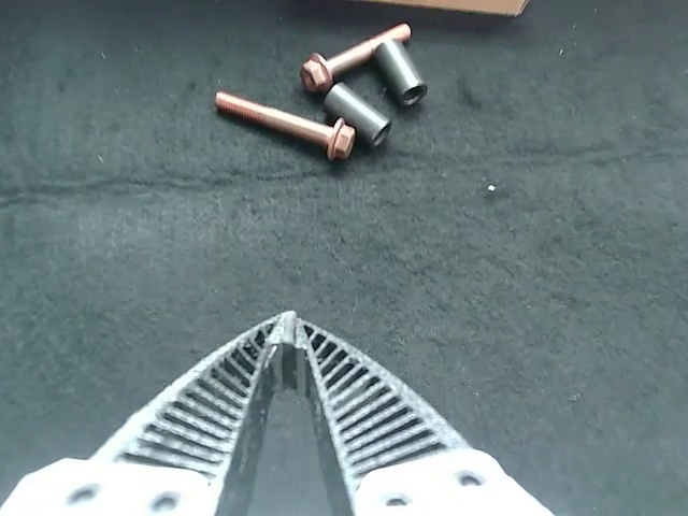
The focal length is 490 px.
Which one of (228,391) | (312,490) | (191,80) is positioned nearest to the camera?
(228,391)

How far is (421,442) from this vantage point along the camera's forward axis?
8.4 centimetres

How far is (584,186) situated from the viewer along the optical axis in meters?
0.27

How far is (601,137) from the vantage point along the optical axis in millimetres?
282

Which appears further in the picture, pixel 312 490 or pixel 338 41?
pixel 338 41

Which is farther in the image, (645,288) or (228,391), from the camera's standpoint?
(645,288)

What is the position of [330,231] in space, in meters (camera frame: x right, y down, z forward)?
(-0.001, -0.010, 0.241)

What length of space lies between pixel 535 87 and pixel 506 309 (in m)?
0.14

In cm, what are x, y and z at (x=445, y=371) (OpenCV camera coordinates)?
(5.1, 5.4, 22.1)

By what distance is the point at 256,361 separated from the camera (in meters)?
0.11

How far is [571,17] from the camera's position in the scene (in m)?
0.31

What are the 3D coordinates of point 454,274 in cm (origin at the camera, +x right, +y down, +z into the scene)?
(5.9, 1.2, 24.0)

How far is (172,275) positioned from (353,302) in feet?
0.28

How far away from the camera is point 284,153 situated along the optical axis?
25.6 cm

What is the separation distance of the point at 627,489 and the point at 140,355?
217 mm

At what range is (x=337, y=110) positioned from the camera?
258 millimetres

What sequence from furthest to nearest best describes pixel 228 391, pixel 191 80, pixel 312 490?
1. pixel 191 80
2. pixel 312 490
3. pixel 228 391

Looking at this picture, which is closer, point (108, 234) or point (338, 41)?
point (108, 234)

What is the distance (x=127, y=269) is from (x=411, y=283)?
132 mm

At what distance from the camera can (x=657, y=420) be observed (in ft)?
0.73

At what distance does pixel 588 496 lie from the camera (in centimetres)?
20.8

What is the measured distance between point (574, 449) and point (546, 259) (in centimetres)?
8.9

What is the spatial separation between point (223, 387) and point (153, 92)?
0.21 meters
